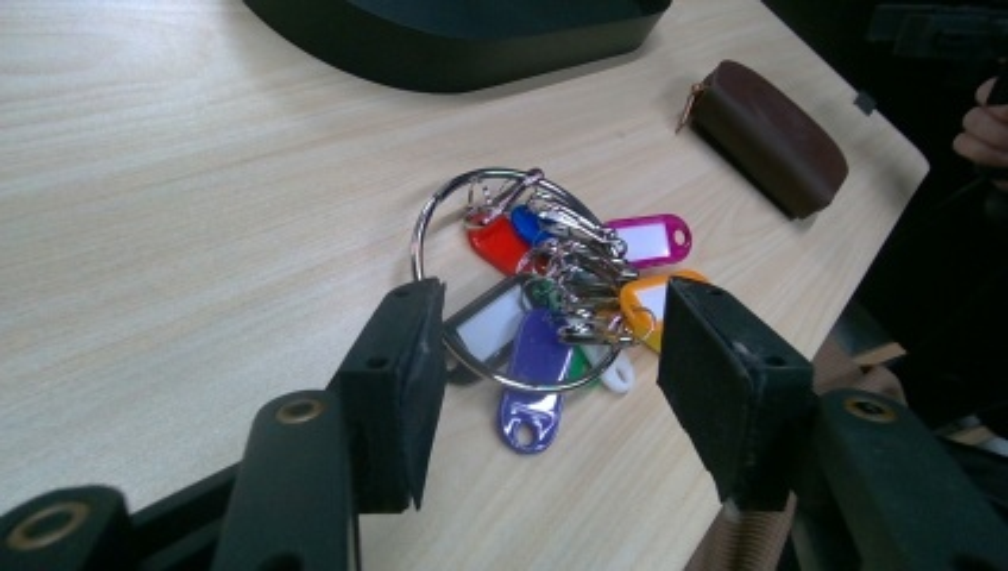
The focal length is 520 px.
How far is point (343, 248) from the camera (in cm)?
17.1
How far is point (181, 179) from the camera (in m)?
0.16
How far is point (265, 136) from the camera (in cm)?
18.0
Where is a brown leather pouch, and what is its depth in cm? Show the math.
Pixel: (757, 127)
Edges: (701, 82), (833, 195)
Size in the image = sqrt((833 - 701)^2 + (195 - 82)^2) = 174 px
Actual size: about 10.2 cm
Distance from the camera = focal length * actual size / size in the image = 520 * 10.2 / 174 = 30.5 cm
